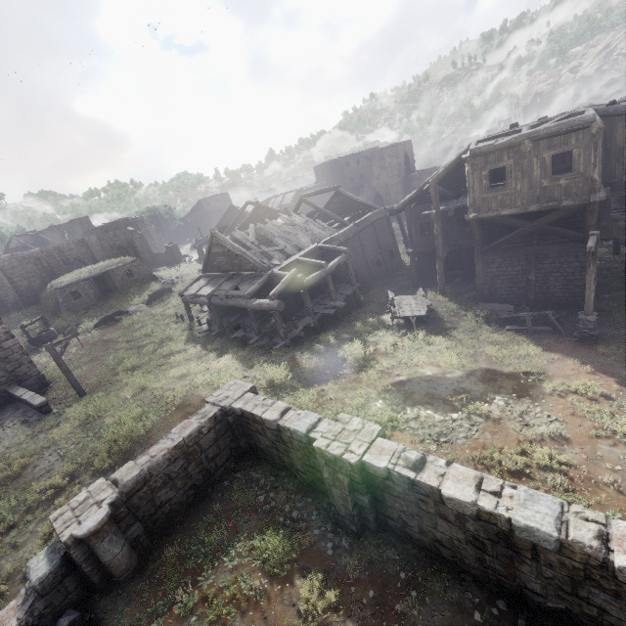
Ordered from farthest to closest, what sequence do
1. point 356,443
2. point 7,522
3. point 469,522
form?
point 7,522 → point 356,443 → point 469,522

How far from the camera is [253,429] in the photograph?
10.1 metres

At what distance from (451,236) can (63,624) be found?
78.1ft

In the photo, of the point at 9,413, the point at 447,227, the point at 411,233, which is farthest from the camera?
the point at 411,233

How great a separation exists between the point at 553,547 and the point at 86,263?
47.1 meters

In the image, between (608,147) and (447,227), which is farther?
(447,227)

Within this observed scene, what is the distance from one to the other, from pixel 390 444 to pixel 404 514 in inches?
62.0

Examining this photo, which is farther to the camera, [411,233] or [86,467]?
[411,233]

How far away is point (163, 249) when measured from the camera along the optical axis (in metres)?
70.7

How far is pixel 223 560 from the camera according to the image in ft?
26.0

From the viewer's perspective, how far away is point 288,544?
7.74 metres

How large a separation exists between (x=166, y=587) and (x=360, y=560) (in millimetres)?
4705

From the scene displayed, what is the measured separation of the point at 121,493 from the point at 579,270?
2140 centimetres

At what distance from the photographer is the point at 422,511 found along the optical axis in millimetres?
6652

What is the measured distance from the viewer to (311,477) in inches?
359

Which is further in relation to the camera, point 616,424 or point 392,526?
point 616,424

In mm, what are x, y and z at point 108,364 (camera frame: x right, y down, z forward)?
(-13595, 3407, 20766)

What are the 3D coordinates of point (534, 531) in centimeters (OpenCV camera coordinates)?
(357, 352, 504)

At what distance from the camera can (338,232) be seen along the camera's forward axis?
2423 centimetres

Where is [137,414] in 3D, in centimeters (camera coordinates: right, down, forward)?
(-761, 439, 1356)

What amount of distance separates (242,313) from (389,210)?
53.3 ft

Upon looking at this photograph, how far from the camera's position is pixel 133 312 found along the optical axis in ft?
95.6

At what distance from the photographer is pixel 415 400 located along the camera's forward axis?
40.1ft
